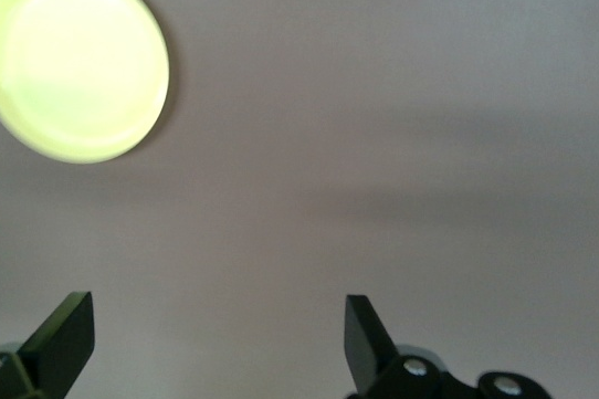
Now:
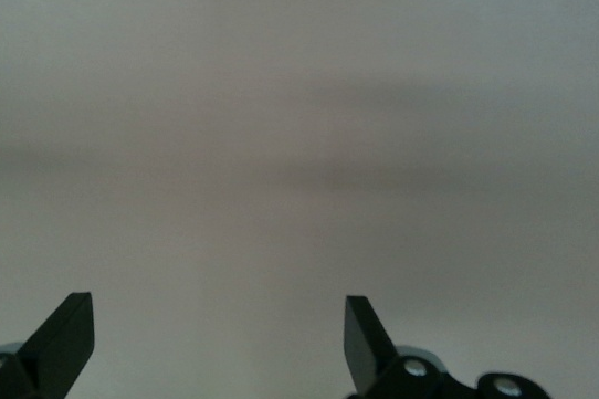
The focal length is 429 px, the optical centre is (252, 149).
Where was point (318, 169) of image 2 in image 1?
[221, 138]
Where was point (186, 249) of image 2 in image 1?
[78, 230]
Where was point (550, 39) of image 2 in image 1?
out of view
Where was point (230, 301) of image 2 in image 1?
[133, 292]
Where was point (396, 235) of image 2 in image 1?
[320, 220]
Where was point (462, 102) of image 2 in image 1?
[388, 56]
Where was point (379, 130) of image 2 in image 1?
[289, 92]
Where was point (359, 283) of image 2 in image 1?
[280, 276]
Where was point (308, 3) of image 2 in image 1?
out of view
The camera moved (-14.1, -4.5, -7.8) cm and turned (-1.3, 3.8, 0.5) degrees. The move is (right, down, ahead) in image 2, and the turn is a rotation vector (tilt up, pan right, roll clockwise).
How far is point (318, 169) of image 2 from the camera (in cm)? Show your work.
Match in image 1: (221, 138)
Lens distortion: small
Corrected for the turn = (221, 138) rotated by (1.3, -3.8, -0.5) degrees = (192, 129)
Disparity in x = 192 - 318 = -126 px
Pixels from centre = 192 - 252 = -60 px
Depth = (focal length * move right - pixels from centre * move ahead) / disparity = (429 * (-14.1) - (-60) * (-7.8)) / (-126) = (-6048.9 - 468) / (-126) = -6516.9 / (-126) = 51.7 cm
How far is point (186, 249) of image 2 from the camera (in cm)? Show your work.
Match in image 1: (78, 230)
Lens distortion: small
Corrected for the turn = (78, 230) rotated by (1.3, -3.8, -0.5) degrees = (45, 224)
Disparity in x = 45 - 186 = -141 px
Pixels from centre = 45 - 252 = -207 px
Depth = (focal length * move right - pixels from centre * move ahead) / disparity = (429 * (-14.1) - (-207) * (-7.8)) / (-141) = (-6048.9 - 1614.6) / (-141) = -7663.5 / (-141) = 54.4 cm
